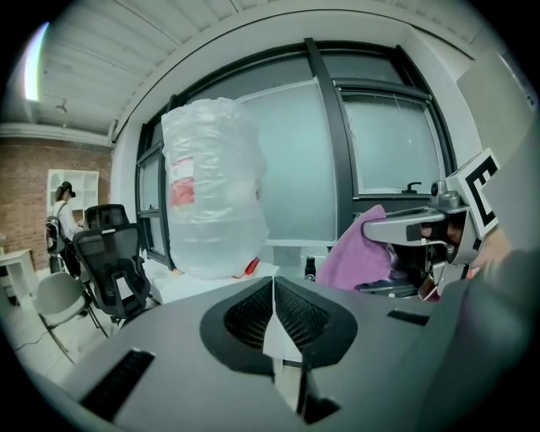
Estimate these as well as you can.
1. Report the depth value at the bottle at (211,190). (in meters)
0.237 meters.
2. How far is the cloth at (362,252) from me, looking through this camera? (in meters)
0.142 meters.
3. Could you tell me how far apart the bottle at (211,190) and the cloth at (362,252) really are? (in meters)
0.274 meters.
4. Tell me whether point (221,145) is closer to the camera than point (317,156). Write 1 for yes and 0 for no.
1
